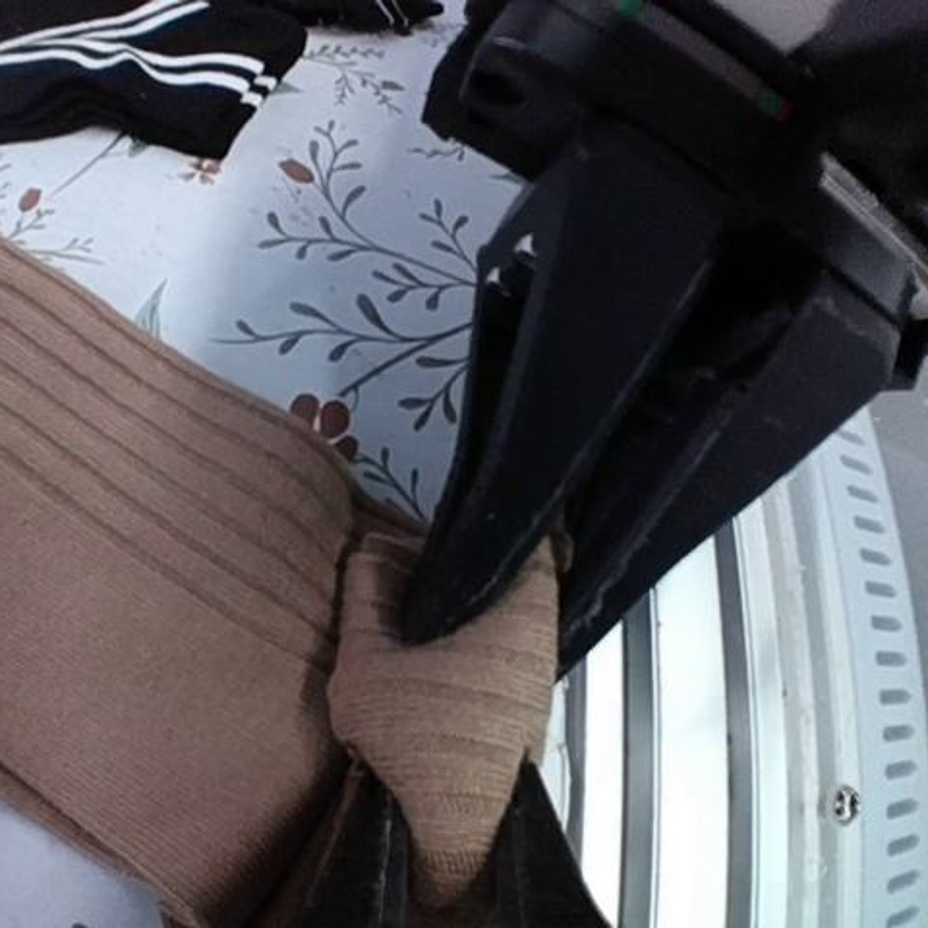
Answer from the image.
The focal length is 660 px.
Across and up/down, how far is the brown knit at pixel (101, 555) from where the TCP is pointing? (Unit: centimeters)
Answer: 6 centimetres to the left and 3 centimetres up
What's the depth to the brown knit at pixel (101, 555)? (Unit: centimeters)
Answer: 10 centimetres
